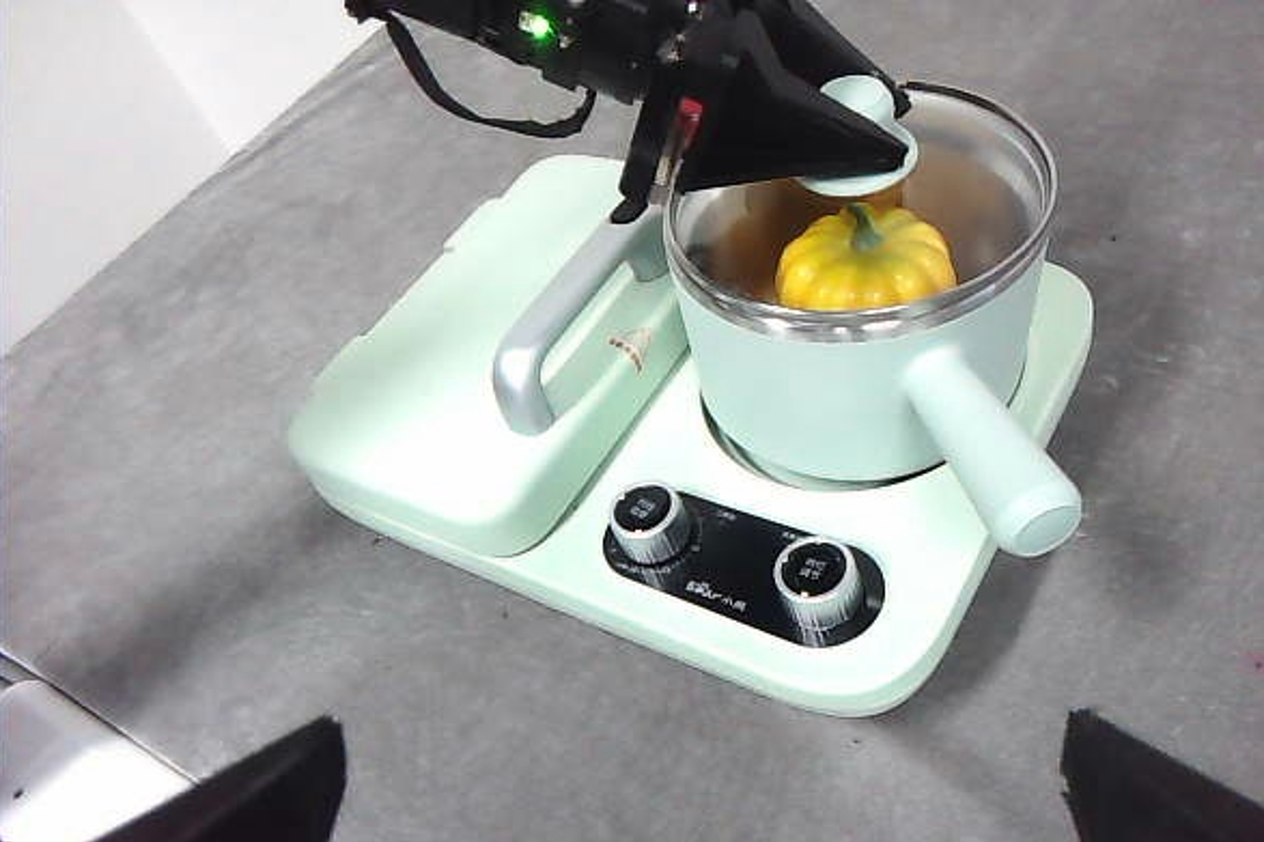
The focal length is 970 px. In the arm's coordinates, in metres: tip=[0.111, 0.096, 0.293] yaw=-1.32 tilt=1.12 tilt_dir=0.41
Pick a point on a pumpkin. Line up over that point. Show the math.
Pumpkin: at (862, 257)
Spot straight below the gripper: below the image
Gap right in the image ≈ 0.026 m
Gap up in the image ≈ 0.305 m
Image right, in the arm's axes = (cos(yaw), sin(yaw)) = (cos(-1.32), sin(-1.32)) = (0.248, -0.969)
Image up, in the arm's axes = (-sin(yaw), cos(yaw)) = (0.969, 0.248)
Move = gap right × image right + gap up × image up = 0.026 × (0.248, -0.969) + 0.305 × (0.969, 0.248) = (0.302, 0.050) m
Target = tip + move = (0.111, 0.096) + (0.302, 0.050) = (0.413, 0.146) m
Distance to move = √(0.302² + 0.050²) = 0.306 m
Lined up before moving (within 0.02 m)? 0.306 ≥ 0.02, so no
